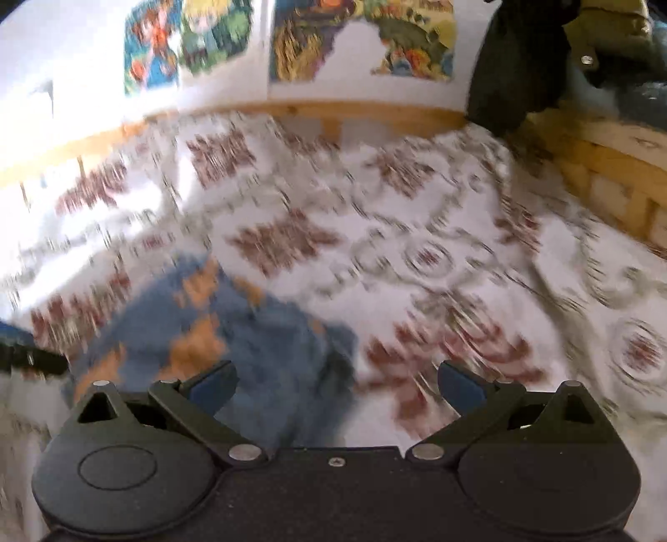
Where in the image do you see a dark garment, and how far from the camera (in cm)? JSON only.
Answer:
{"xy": [517, 62], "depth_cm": 40.6}

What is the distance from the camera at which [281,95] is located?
775mm

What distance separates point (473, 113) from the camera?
1.692 ft

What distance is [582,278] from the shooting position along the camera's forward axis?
0.264 m

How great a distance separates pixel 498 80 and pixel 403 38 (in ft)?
1.276

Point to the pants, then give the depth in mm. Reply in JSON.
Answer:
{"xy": [234, 333], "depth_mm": 222}

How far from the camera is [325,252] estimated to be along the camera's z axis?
0.401 metres

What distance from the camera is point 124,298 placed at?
306mm

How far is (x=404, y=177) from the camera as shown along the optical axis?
1.770 feet

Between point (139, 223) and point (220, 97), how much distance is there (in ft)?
1.936

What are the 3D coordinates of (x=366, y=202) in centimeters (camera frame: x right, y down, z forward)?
(5.0, -14.6, 52.7)

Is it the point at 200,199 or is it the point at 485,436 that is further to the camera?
the point at 200,199

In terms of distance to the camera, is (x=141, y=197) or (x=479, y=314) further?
(x=141, y=197)

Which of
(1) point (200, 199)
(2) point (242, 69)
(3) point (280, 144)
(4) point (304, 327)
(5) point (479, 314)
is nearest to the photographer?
(4) point (304, 327)

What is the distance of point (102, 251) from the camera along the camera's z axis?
362 millimetres

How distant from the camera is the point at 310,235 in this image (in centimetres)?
43.6

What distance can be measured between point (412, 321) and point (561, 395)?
20.6 cm

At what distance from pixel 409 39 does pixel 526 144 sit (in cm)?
44.6

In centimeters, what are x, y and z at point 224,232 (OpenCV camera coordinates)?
(-17.4, -8.4, 45.4)
